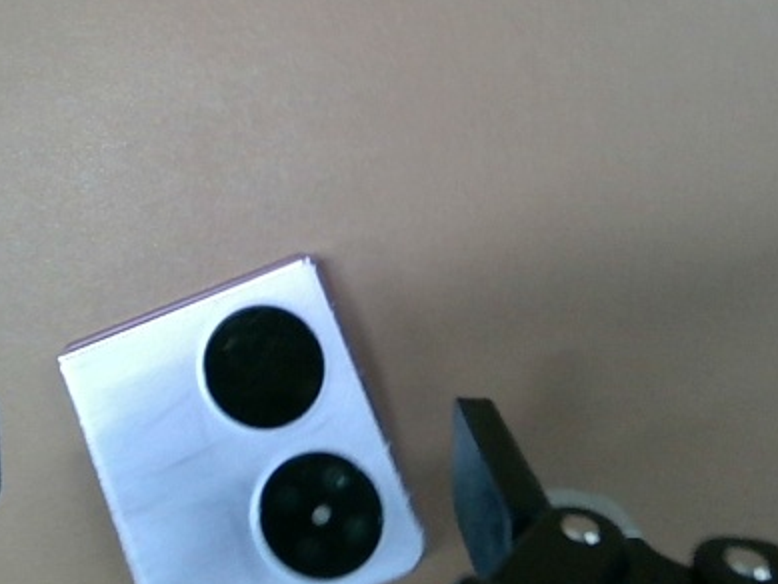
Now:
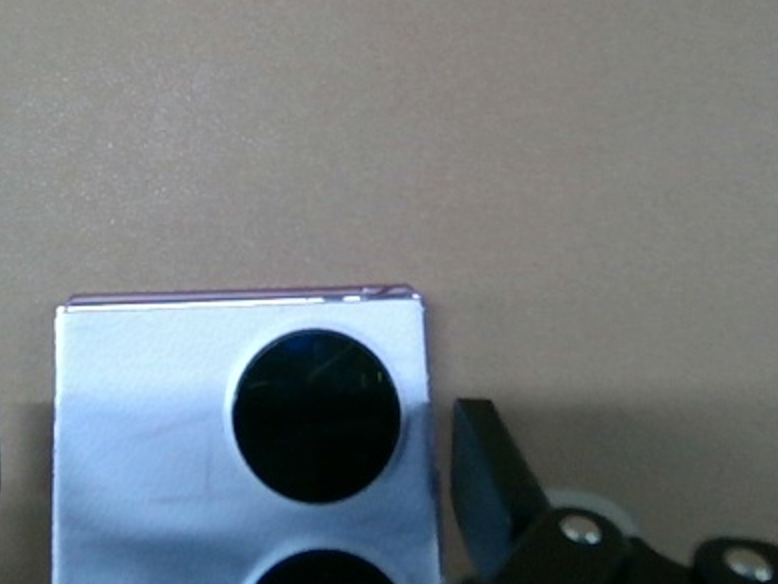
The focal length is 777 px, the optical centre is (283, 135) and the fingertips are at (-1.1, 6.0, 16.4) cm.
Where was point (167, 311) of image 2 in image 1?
[136, 332]
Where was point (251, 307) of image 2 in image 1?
[195, 307]
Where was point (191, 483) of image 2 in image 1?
[193, 443]
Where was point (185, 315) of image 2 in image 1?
[150, 330]
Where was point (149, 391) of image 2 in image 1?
[145, 396]
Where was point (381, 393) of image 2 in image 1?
[303, 334]
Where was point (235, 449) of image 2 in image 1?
[215, 408]
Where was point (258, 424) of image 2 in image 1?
[226, 384]
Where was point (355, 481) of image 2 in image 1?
[306, 401]
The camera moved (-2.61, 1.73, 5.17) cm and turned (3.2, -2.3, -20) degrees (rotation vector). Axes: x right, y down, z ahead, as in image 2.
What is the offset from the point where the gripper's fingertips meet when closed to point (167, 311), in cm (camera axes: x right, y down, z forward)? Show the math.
In image 1: (136, 332)
Lens distortion: small
Without the rotation = (136, 332) rotated by (-3.2, 2.3, 20) degrees = (100, 319)
Shift in x = 100 - 167 = -67 px
Pixels from centre = 100 - 283 = -183 px
Depth = (focal length * move right - pixels from centre * move ahead) / shift = (777 * (-2.61) - (-183) * 5.17) / (-67) = (-2027.97 - (-946.11)) / (-67) = -1081.86 / (-67) = 16.1 cm
Right of the camera = (x - centre x) * depth / focal length = (167 - 283) * 16.1 / 777 = -2.4 cm
Down from the camera = (y - centre y) * depth / focal length = (311 - 135) * 16.1 / 777 = 3.6 cm
From the fingertips = (right, down, depth) - fingertips = (-2.4, 3.6, 16.1) - (-1.1, 6.0, 16.4) = (-1.3, -2.4, -0.3) cm
Would closing now pinch that exact spot? no
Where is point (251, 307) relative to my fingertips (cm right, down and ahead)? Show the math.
In image 1: (195, 307)
Lens distortion: small
Without the rotation = (195, 307) rotated by (-3.2, 2.3, 20) degrees = (164, 316)
Shift in x = 164 - 251 = -87 px
Pixels from centre = 164 - 283 = -119 px
Depth = (focal length * move right - pixels from centre * move ahead) / shift = (777 * (-2.61) - (-119) * 5.17) / (-87) = (-2027.97 - (-615.23)) / (-87) = -1412.74 / (-87) = 16.2 cm
Right of the camera = (x - centre x) * depth / focal length = (251 - 283) * 16.2 / 777 = -0.7 cm
Down from the camera = (y - centre y) * depth / focal length = (307 - 135) * 16.2 / 777 = 3.6 cm
From the fingertips = (right, down, depth) - fingertips = (-0.7, 3.6, 16.2) - (-1.1, 6.0, 16.4) = (0.4, -2.4, -0.2) cm
Would closing now pinch that exact spot? no
